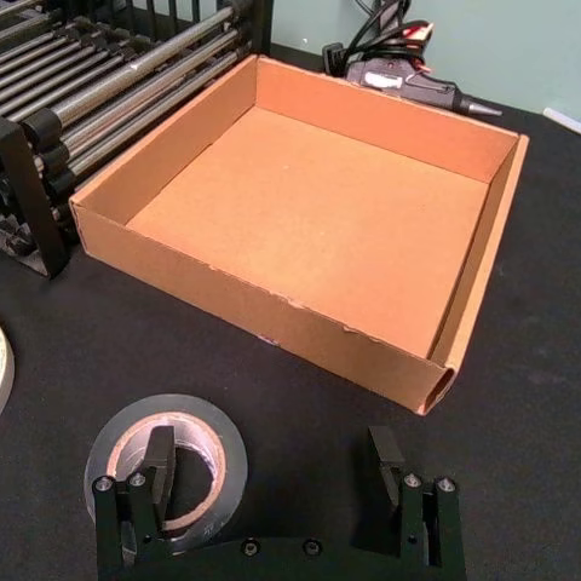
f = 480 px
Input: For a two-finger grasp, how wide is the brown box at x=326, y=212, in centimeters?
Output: Around 20.1 centimeters across.
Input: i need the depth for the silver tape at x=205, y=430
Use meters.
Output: 0.195 meters from the camera.
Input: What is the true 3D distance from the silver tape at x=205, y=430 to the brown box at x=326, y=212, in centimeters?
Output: My estimate is 16.7 centimeters.
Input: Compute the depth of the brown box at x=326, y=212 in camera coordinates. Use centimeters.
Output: That's 30.3 centimeters.
